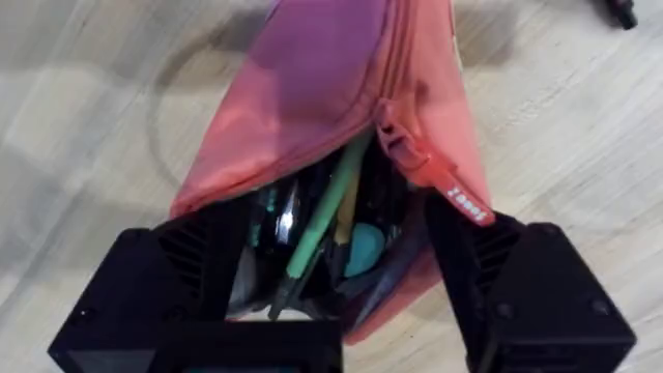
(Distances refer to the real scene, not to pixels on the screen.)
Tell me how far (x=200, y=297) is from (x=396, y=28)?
0.400ft

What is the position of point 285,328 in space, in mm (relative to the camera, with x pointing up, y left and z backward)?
(-42, 14, -107)

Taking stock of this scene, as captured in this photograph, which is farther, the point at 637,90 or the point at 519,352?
the point at 637,90

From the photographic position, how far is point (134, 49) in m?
0.222

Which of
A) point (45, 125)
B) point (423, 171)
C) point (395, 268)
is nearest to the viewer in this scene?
point (423, 171)

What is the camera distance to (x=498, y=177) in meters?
0.243

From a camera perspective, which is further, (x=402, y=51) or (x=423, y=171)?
(x=423, y=171)

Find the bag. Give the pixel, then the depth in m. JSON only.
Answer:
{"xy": [342, 135], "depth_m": 0.150}

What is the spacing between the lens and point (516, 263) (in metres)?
0.149

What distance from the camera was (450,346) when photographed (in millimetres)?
305

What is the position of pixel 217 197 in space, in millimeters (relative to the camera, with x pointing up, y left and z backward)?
(-8, 56, -179)

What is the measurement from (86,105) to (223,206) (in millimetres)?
134

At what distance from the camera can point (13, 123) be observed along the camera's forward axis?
245 mm

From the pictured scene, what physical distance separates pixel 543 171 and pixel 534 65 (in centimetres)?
6.7

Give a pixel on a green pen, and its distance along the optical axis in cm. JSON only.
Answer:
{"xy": [323, 217], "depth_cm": 21.7}

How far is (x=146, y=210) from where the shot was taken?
26.7 centimetres

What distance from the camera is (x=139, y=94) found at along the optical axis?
23.3 cm

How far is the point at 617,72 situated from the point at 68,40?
0.316 metres

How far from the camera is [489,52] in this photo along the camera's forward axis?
21.2 cm
